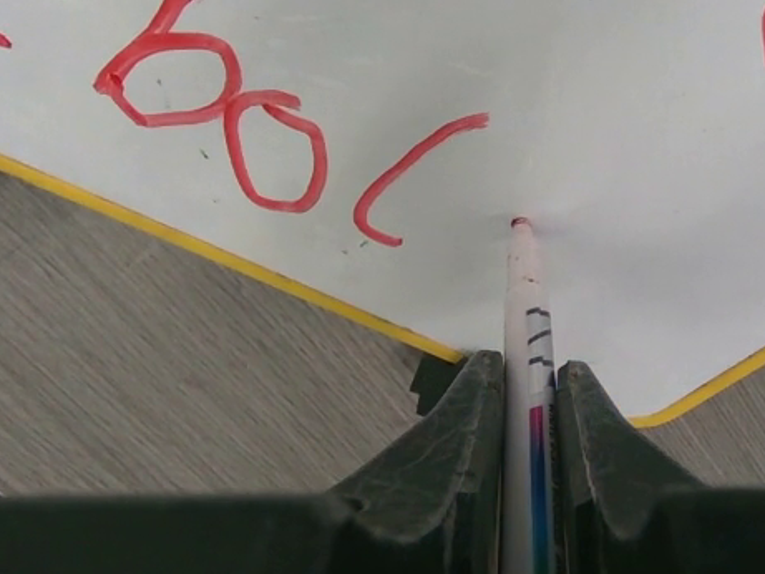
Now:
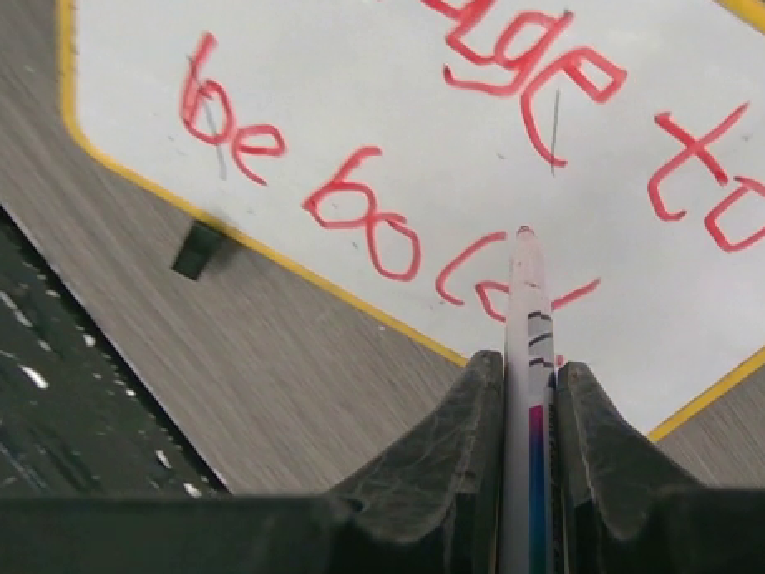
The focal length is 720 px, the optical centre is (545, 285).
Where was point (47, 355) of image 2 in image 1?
out of view
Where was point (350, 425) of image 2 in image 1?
[205, 409]
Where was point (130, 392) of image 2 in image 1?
out of view
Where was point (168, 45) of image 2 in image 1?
out of view
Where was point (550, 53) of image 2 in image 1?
out of view
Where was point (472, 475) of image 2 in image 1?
on the gripper
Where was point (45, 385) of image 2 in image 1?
out of view
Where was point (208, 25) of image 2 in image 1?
out of view
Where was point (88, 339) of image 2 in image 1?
out of view
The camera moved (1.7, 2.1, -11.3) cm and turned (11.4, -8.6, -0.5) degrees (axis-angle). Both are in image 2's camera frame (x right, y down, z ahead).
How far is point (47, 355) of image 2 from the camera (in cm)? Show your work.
Same point in image 1: out of view, so can't triangulate
Estimated depth ~ 33.6 cm
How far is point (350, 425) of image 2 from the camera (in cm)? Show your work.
Same point in image 1: (205, 409)
Lens distortion: small
Corrected for the turn = (205, 409) rotated by (-11.4, 8.6, 0.5) degrees = (314, 549)
Shift in y = 549 - 425 = 124 px
Pixels from centre = 549 - 285 = 264 px
Depth = (focal length * move down - pixels from centre * move ahead) / shift = (720 * 2.1 - 264 * (-11.3)) / 124 = (1512 - (-2983.2)) / 124 = 4495.2 / 124 = 36.3 cm
